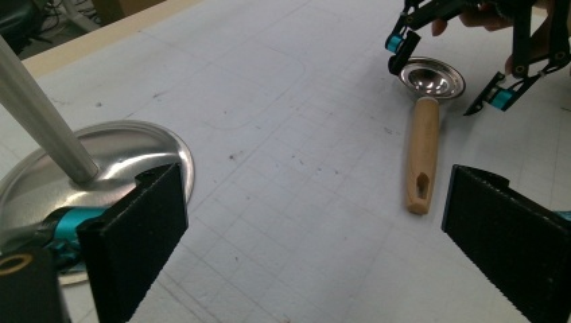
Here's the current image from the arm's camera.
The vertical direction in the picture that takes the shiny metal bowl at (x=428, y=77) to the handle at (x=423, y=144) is down.
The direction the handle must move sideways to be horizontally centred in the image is left.
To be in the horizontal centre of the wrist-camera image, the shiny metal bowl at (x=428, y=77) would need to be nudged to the left.
